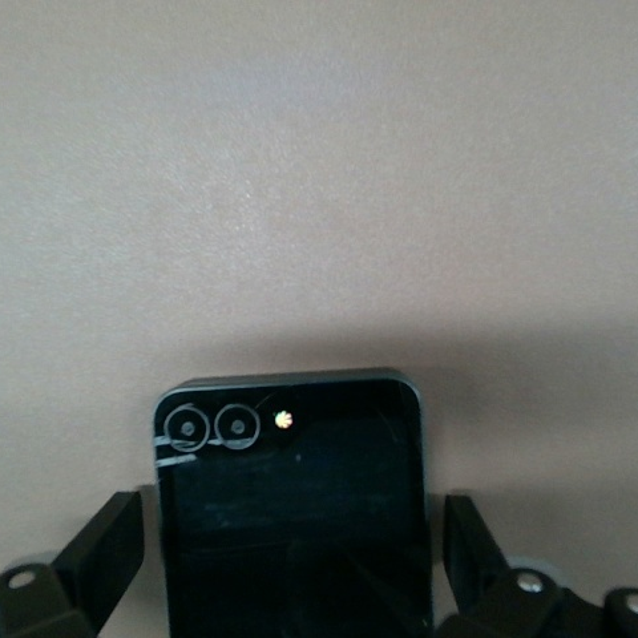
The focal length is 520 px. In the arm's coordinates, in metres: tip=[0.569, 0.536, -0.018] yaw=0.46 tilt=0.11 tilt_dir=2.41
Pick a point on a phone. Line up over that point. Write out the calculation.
Phone: at (291, 484)
Going straight down, the gripper lands at: (297, 508)
Error right in the image ~ 0.002 m
Error up in the image ~ 0.017 m
Image right, in the arm's axes = (cos(yaw), sin(yaw)) = (cos(0.46), sin(0.46)) = (0.896, 0.444)
Image up, in the arm's axes = (-sin(yaw), cos(yaw)) = (-0.444, 0.896)
Move = error right * image right + error up * image up = 0.002 * (0.896, 0.444) + 0.017 * (-0.444, 0.896) = (-0.006, 0.016) m
Target = tip + move = (0.569, 0.536) + (-0.006, 0.016) = (0.563, 0.552) m
Distance to move = sqrt((-0.006)**2 + 0.016**2) = 0.017 m
Already lined up (within 0.02 m)? 0.017 < 0.02, so yes
